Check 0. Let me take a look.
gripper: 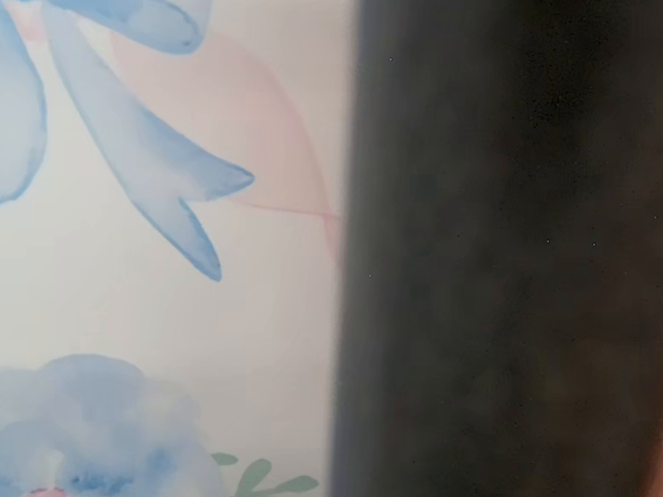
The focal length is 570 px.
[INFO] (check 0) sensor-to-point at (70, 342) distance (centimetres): 24.6
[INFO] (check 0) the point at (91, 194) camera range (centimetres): 23.0
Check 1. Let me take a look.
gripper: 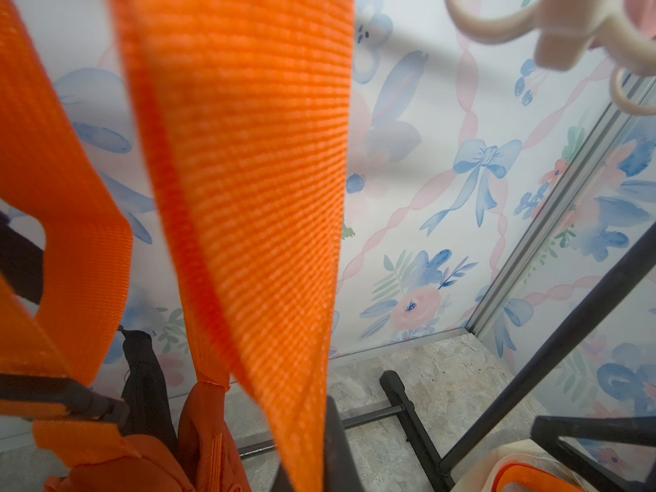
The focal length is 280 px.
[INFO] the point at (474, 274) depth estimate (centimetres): 63.4
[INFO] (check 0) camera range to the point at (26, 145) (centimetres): 21.8
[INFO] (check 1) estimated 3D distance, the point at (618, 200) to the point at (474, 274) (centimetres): 26.6
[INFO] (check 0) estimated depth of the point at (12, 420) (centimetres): 25.0
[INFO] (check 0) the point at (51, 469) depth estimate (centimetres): 26.3
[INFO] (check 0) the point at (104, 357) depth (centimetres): 25.3
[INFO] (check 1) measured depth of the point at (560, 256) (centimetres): 60.0
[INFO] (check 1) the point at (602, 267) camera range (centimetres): 54.4
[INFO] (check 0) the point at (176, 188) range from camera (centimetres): 23.9
